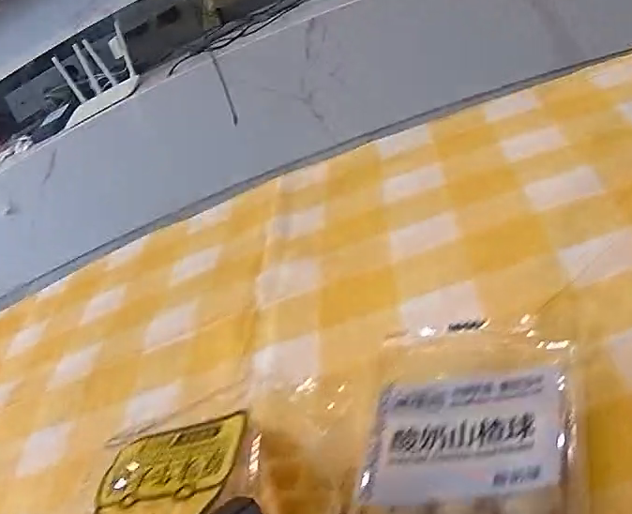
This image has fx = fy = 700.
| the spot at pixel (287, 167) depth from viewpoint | 1.56 m |
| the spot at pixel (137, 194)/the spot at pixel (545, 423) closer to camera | The spot at pixel (545, 423) |
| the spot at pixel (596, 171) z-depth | 0.27 m |
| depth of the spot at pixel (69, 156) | 1.56 m |
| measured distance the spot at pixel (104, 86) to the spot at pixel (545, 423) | 1.69 m |
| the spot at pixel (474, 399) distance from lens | 0.17 m |
